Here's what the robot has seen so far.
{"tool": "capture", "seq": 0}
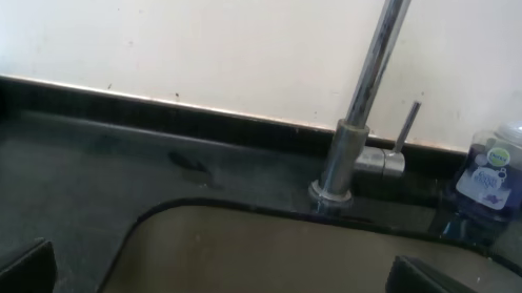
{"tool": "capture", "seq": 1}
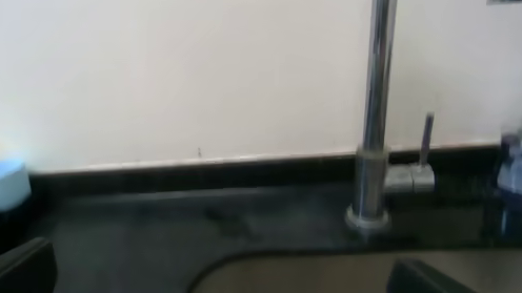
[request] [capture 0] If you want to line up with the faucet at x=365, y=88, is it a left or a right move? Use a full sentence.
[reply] Horizontally, the faucet at x=365, y=88 is offset from the gripper to the right.
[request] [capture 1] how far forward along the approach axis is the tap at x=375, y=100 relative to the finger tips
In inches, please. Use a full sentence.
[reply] Counting only the direction the gripper points, the tap at x=375, y=100 is ahead of the jaw tips by 11.3 inches.
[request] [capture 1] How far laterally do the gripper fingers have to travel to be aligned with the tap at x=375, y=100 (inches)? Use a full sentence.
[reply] The side-to-side move that centers the gripper on the tap at x=375, y=100 is 6.4 inches right.
